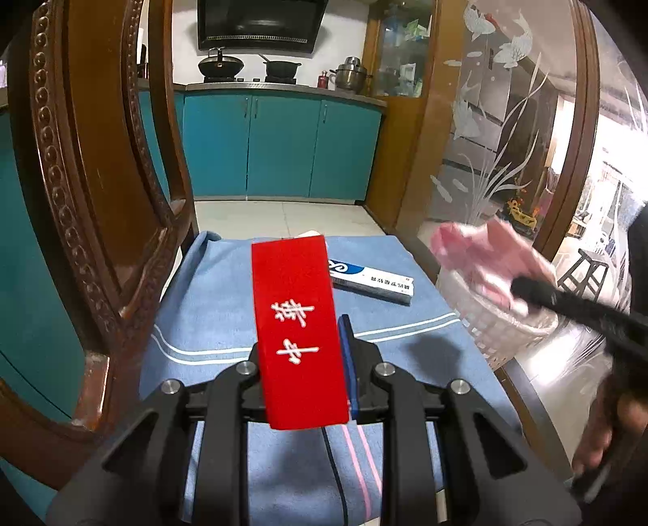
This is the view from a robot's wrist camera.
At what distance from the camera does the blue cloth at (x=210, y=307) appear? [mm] It's roughly 300 mm from the lens.
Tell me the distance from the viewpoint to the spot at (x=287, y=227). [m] 1.391 m from the camera.
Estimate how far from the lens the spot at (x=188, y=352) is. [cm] The depth is 23.7 cm.
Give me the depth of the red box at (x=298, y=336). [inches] I'd say 2.8 in.
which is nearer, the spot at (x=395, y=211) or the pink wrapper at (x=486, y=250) the pink wrapper at (x=486, y=250)
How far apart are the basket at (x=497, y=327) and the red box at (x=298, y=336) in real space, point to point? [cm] Just about 34.9 cm.
